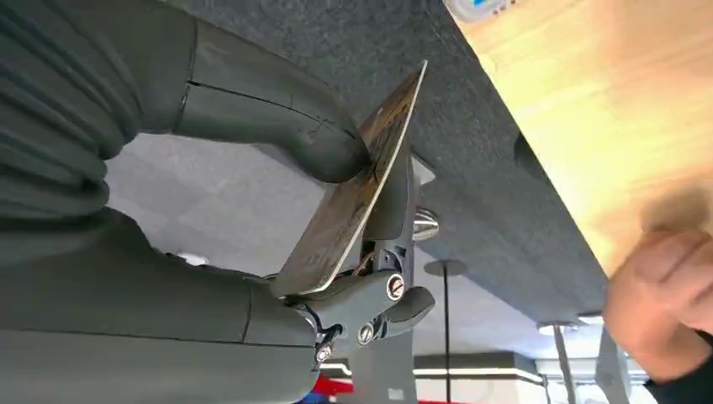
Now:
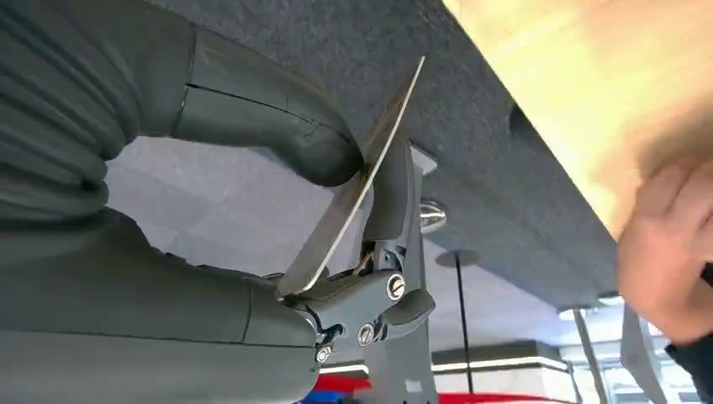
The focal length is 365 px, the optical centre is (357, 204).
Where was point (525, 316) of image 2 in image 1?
[506, 328]
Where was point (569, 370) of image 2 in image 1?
[544, 383]
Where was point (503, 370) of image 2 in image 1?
[480, 379]
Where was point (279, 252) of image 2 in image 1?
[269, 247]
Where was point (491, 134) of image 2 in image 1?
[490, 151]
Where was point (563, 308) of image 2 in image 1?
[543, 323]
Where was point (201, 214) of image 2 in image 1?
[194, 203]
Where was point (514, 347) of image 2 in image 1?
[492, 357]
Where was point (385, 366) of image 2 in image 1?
[370, 368]
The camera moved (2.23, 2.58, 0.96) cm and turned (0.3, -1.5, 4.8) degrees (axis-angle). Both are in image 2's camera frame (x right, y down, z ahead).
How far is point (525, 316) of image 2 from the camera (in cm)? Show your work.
In image 1: (506, 328)
Lens distortion: small
Without the rotation = (506, 328) rotated by (-0.3, 1.5, -4.8) degrees = (528, 318)
Parallax in x = 528 - 525 = 3 px, too small to triangulate
Depth by eye ~ 348.9 cm
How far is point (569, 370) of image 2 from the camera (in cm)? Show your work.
In image 1: (544, 383)
Lens distortion: small
Without the rotation = (544, 383) rotated by (-0.3, 1.5, -4.8) degrees = (571, 371)
Parallax in x = 571 - 569 = 2 px, too small to triangulate
Depth by eye ~ 463.6 cm
